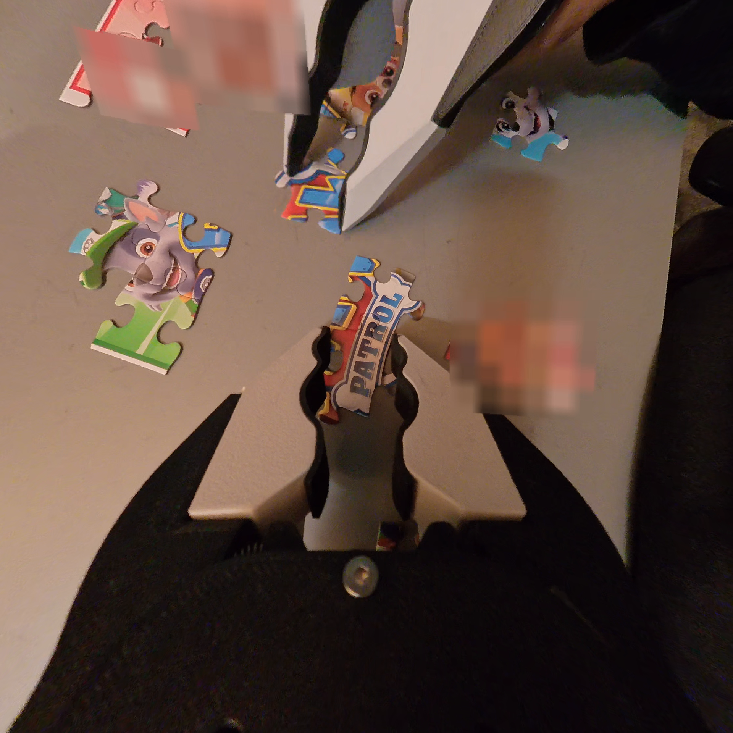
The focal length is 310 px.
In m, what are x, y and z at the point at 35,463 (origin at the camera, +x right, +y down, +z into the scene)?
(-0.142, 0.042, 0.132)

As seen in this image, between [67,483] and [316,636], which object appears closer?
[316,636]

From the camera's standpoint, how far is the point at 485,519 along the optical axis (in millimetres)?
63

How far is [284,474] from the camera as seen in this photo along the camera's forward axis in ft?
0.23

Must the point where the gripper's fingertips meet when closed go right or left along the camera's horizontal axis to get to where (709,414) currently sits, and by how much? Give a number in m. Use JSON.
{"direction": "right", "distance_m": 0.152}

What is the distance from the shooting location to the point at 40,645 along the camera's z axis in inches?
4.78

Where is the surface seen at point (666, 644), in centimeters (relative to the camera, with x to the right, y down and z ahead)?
(11.8, 10.9, 12.1)

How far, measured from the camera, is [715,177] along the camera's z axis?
26.7cm

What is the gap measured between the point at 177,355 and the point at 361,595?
0.14 meters

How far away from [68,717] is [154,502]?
32 millimetres

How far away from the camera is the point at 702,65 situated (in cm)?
16.5

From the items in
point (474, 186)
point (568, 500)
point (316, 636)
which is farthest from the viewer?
point (474, 186)

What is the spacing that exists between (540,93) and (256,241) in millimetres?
197

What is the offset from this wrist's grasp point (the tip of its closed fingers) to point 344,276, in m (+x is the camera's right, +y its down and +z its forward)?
(-0.011, -0.032, 0.007)

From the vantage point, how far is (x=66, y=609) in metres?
0.12

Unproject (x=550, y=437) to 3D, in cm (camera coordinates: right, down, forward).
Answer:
(9.2, 3.6, 15.4)

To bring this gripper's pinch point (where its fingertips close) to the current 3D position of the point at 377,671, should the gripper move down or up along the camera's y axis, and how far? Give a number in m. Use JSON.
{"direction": "down", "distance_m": 0.055}

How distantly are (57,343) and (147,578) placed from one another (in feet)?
0.47

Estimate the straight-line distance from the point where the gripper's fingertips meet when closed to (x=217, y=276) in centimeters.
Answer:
8.1

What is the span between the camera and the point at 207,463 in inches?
2.89

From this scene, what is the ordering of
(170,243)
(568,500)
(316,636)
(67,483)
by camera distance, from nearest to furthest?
(316,636)
(568,500)
(67,483)
(170,243)

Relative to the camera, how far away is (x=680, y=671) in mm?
117

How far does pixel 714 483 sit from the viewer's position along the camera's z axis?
0.12 metres

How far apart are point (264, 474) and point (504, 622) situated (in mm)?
52

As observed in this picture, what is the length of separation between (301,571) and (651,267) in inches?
9.17

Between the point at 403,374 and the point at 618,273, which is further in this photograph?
the point at 618,273
